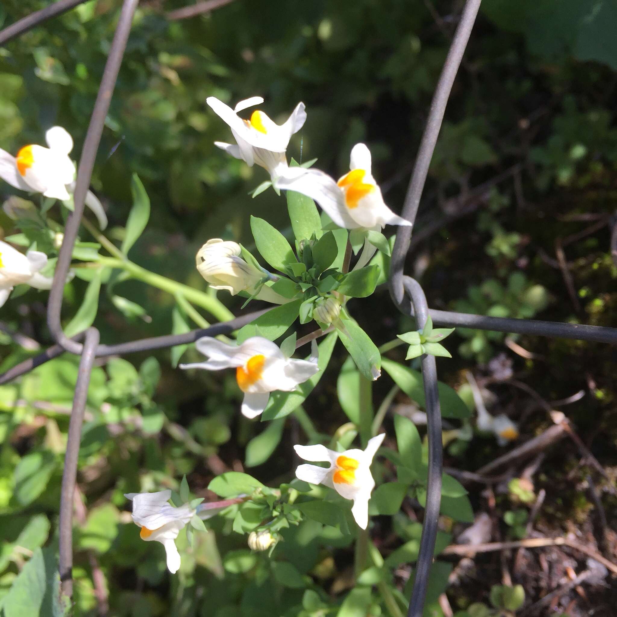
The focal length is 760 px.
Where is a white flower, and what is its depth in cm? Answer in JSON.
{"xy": [255, 368], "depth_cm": 12.6}
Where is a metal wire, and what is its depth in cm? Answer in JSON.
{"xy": [72, 459], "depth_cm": 14.2}
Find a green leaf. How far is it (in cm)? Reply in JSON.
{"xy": [417, 389], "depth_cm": 15.8}
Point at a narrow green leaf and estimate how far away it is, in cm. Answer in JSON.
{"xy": [303, 389], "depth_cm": 14.4}
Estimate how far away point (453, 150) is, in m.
0.23
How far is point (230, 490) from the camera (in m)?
0.15
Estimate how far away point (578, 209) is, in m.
0.22
